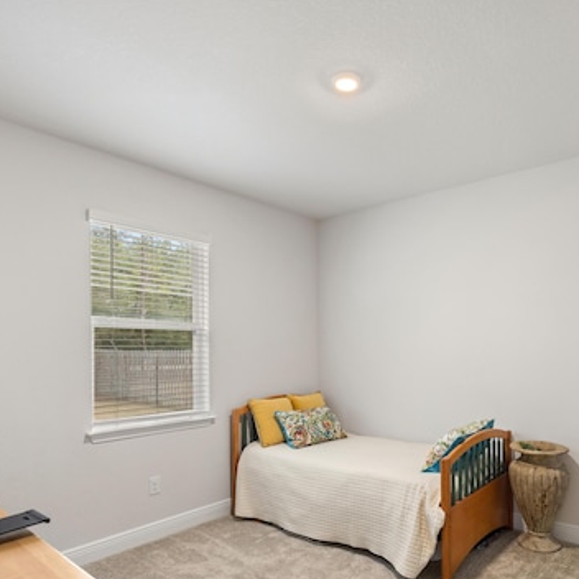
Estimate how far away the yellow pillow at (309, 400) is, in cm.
409.4
